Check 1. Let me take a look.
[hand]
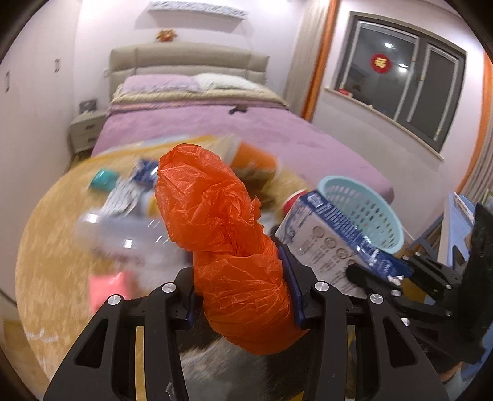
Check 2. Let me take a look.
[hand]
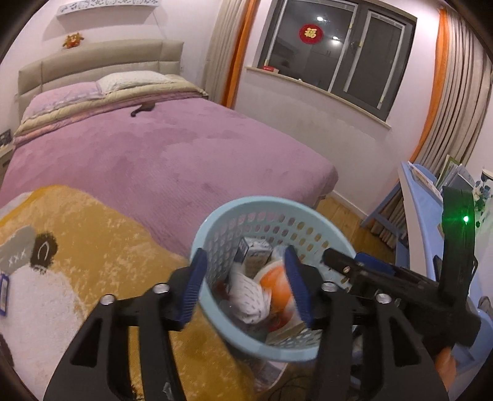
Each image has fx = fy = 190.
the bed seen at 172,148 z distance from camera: 72.7 cm.
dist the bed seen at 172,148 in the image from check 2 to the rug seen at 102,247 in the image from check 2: 65.4 cm.
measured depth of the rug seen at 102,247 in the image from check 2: 15.7 cm.
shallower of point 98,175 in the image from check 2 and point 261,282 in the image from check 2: Point 261,282 in the image from check 2.
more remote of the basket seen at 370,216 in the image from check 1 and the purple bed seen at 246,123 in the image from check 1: The purple bed.
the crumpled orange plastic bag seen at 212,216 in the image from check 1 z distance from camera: 8.7 cm.
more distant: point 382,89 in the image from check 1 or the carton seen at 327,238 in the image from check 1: Point 382,89 in the image from check 1.
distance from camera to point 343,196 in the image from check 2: 173.3 cm.
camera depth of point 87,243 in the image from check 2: 15.1 cm.
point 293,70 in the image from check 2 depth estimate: 159.1 cm.
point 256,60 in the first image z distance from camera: 188.1 cm.
